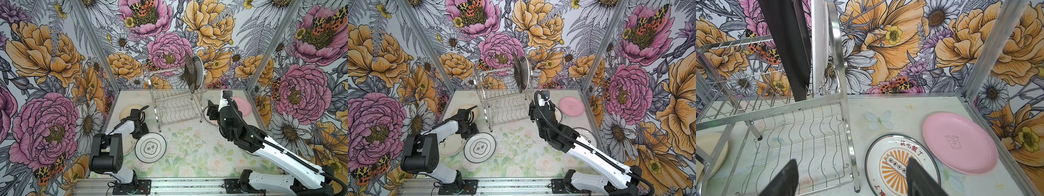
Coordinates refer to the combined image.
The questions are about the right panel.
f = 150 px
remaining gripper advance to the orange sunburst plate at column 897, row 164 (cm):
23.1
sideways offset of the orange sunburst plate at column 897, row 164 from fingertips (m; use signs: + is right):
0.137
